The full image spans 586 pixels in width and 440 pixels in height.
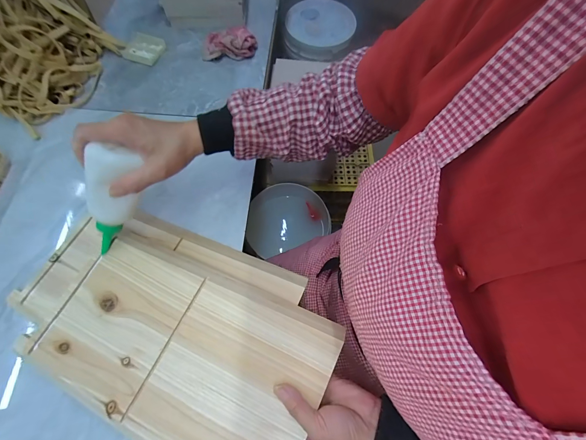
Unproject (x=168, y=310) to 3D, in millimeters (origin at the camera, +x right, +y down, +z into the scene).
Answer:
(-164, 119, 357)

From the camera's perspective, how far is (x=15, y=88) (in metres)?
0.490

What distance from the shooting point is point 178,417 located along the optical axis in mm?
319

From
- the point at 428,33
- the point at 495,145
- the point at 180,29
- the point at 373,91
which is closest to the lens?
the point at 495,145

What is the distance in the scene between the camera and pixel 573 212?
126 mm

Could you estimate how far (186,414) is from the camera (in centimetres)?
32.0

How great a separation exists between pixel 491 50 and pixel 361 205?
0.141 metres

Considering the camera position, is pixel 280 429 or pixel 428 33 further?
pixel 280 429

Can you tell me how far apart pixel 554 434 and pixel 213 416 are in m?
0.317

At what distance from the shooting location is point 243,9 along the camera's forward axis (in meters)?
0.620

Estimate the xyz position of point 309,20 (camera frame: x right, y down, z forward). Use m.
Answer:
(0.072, -0.851, 1.152)

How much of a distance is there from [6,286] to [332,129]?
1.721 feet

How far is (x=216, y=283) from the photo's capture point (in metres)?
0.371

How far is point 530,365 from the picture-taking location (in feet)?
0.454

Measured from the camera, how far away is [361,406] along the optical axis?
0.310 metres

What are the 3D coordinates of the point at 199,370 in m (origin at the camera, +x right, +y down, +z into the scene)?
(-0.116, 0.187, 0.334)

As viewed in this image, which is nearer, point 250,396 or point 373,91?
point 373,91

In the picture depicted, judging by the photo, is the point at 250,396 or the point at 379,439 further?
the point at 250,396

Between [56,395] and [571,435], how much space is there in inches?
19.68

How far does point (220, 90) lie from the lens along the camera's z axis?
56.0 centimetres

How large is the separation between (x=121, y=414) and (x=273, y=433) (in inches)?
7.11

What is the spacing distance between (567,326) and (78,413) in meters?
0.489

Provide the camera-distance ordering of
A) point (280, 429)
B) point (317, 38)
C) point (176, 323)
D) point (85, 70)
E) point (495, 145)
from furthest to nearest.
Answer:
1. point (317, 38)
2. point (85, 70)
3. point (176, 323)
4. point (280, 429)
5. point (495, 145)
